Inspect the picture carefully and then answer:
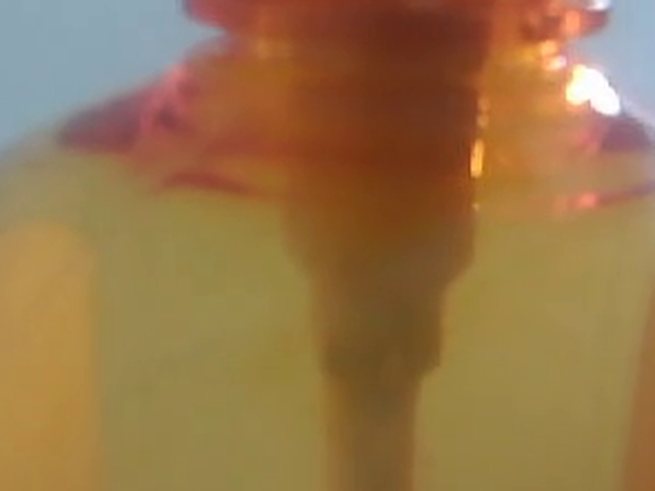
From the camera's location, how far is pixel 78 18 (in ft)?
1.506

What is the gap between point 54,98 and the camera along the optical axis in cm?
46.3

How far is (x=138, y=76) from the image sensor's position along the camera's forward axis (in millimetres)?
493

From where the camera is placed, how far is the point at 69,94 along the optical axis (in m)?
0.468

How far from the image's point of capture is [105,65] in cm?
47.7

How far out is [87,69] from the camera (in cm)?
47.1

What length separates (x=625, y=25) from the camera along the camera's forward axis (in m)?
0.848
